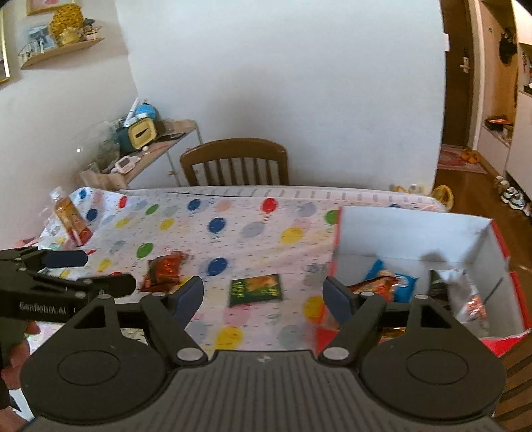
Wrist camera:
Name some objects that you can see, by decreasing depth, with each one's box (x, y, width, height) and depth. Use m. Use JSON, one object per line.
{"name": "white cabinet", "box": [168, 134, 32, 52], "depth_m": 1.092}
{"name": "white cabinet", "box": [128, 152, 50, 37], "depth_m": 1.012}
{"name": "brown wooden chair", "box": [180, 138, 109, 48], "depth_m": 0.921}
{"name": "orange bottle", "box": [50, 187, 43, 59], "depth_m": 0.572}
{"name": "red snack bag", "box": [141, 251, 47, 41], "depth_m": 0.406}
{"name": "green snack box", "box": [229, 274, 53, 32], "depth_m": 0.392}
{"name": "white cardboard box", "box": [330, 206, 202, 149], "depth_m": 0.362}
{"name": "blue snack bag", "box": [364, 259, 53, 44], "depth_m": 0.311}
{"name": "red snack bag", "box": [347, 275, 51, 27], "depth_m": 0.292}

